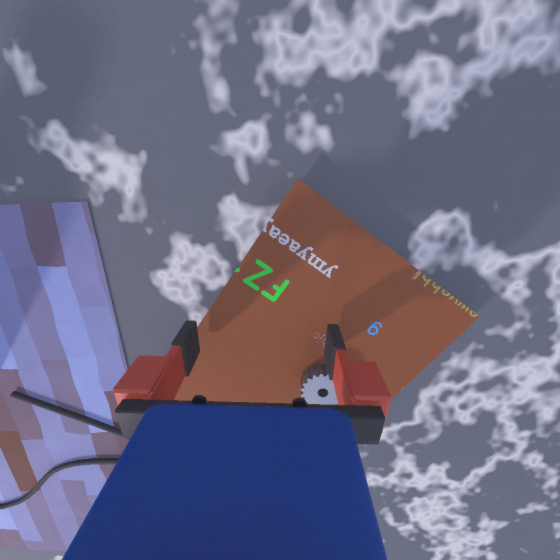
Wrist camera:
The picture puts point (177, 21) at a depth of 12 cm.
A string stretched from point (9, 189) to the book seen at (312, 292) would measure 18 cm.
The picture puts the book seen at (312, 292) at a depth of 14 cm.
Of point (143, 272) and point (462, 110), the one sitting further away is point (143, 272).
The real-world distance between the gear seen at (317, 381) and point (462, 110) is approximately 15 cm.
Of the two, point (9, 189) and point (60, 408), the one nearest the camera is point (9, 189).
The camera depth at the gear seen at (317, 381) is 14 cm.
